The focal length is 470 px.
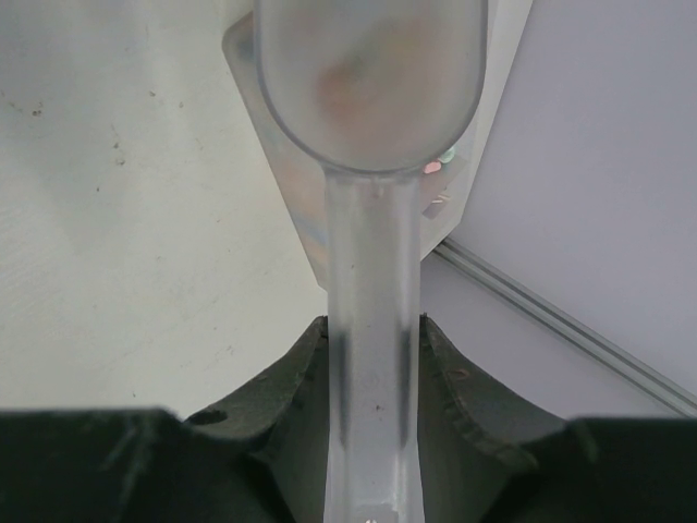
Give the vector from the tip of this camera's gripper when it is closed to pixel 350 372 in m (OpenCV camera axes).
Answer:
(-0.008, 0.010, -0.026)

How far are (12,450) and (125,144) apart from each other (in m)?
0.21

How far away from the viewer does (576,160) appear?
554 millimetres

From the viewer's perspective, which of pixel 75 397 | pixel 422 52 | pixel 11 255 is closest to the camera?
pixel 422 52

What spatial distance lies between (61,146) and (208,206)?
95 mm

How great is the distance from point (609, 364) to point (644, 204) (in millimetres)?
252

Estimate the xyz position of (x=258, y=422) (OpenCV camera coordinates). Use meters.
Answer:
(-0.013, 0.023, 0.067)

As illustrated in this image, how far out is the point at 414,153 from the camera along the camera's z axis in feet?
0.38

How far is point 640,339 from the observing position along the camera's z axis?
625mm

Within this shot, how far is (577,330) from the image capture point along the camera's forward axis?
0.68 metres

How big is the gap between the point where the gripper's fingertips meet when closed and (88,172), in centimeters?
15.1

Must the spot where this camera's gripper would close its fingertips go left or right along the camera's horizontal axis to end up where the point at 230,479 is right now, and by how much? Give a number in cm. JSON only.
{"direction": "left", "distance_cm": 2.1}

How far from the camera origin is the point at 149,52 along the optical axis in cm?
20.5

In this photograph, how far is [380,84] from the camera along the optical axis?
10.9 centimetres

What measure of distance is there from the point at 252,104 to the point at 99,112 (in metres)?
0.08

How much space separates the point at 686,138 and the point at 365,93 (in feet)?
1.61

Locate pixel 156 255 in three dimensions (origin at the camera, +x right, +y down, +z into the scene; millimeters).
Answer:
(-109, -3, 275)

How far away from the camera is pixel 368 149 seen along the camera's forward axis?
11.3cm

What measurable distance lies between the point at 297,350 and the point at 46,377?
0.22 meters

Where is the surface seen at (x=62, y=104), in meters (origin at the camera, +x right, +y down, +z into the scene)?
(-0.111, -0.061, 0.190)

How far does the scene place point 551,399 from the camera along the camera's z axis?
62.6 cm

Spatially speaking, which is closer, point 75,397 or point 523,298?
point 75,397

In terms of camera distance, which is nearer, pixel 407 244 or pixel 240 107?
pixel 407 244

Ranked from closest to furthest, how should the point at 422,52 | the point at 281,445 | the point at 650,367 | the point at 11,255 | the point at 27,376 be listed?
the point at 281,445 → the point at 422,52 → the point at 11,255 → the point at 27,376 → the point at 650,367

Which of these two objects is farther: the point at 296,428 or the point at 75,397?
the point at 75,397

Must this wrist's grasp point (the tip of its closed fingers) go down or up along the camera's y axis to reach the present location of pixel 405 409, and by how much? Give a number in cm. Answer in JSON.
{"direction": "down", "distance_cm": 2.1}

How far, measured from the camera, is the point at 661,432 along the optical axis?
0.03 m
